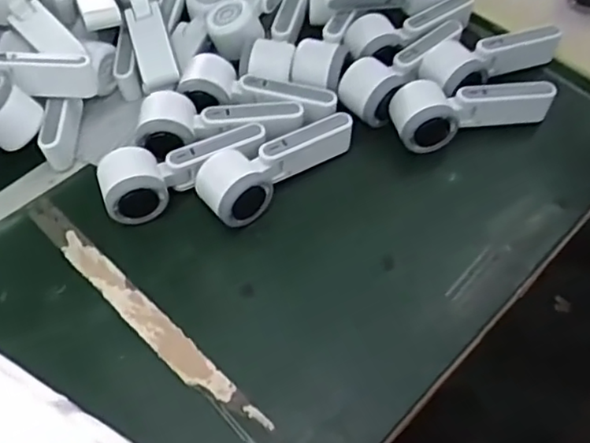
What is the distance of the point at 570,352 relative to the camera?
122.3 centimetres

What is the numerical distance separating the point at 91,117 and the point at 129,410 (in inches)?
13.32

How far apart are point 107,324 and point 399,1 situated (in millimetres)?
472

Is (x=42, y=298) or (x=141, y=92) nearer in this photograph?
(x=42, y=298)

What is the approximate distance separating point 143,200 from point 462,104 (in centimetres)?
33.0

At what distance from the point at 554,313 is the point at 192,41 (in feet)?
3.26

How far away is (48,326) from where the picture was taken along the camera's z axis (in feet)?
1.79

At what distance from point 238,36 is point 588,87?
38.2 centimetres

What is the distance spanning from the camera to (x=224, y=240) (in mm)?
607

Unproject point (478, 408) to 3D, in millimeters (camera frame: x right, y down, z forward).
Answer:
(347, 353, 1185)

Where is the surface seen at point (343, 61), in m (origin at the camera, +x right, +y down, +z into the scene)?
(0.050, -0.167, 0.654)

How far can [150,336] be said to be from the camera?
0.55 meters

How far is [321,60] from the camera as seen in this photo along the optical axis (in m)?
0.67

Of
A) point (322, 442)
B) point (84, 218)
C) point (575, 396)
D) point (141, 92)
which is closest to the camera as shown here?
point (322, 442)

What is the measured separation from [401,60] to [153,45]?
26.7 centimetres

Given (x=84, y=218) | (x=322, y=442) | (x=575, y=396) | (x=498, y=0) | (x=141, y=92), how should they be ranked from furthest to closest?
1. (x=575, y=396)
2. (x=498, y=0)
3. (x=141, y=92)
4. (x=84, y=218)
5. (x=322, y=442)

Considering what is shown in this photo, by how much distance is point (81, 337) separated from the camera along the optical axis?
0.54 meters

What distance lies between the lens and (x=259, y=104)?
0.65 m

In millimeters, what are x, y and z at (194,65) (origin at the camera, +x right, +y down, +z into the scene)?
(-106, -166, 666)

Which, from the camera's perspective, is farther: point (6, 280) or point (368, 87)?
point (368, 87)

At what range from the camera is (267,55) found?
666mm

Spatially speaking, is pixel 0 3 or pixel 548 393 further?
pixel 548 393

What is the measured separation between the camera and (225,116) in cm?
62.9
